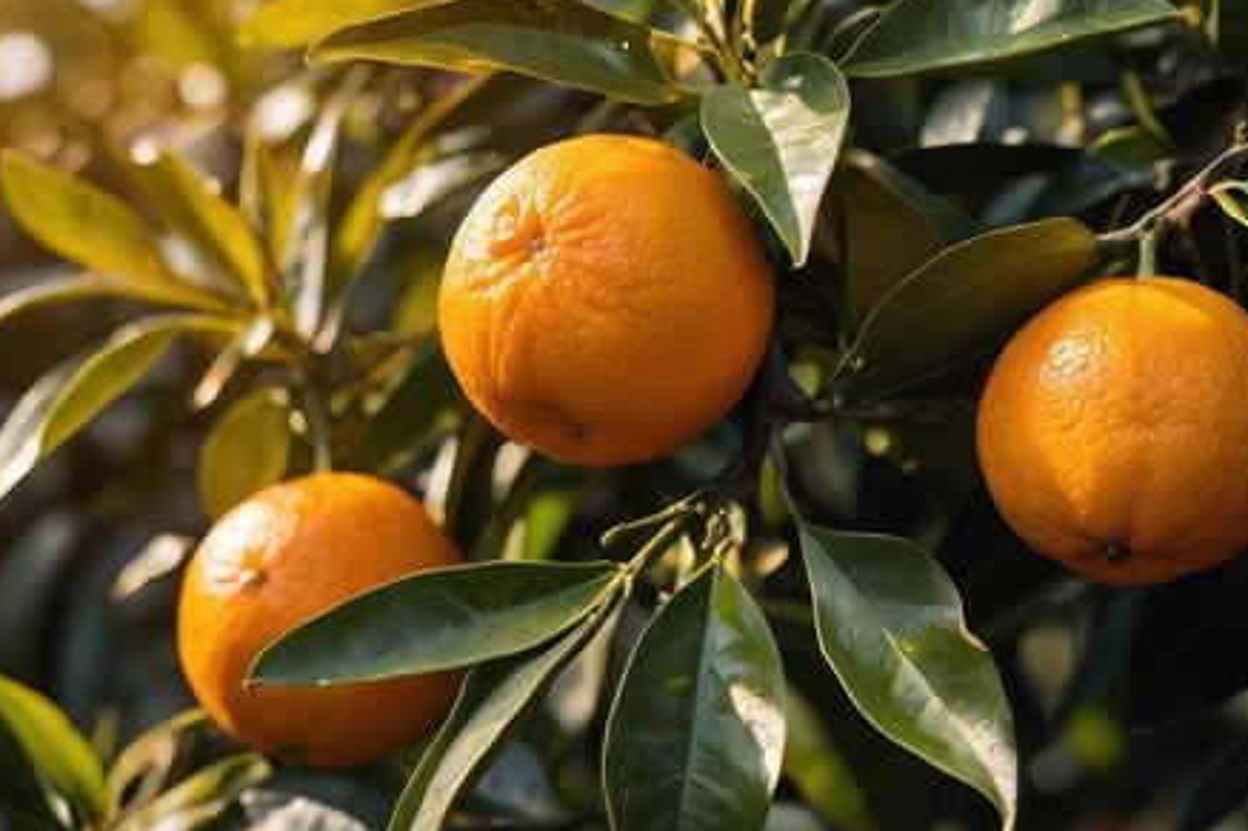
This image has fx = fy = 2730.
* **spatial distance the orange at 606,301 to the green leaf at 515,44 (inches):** 3
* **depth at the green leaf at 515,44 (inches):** 24
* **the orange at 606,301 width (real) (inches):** 3
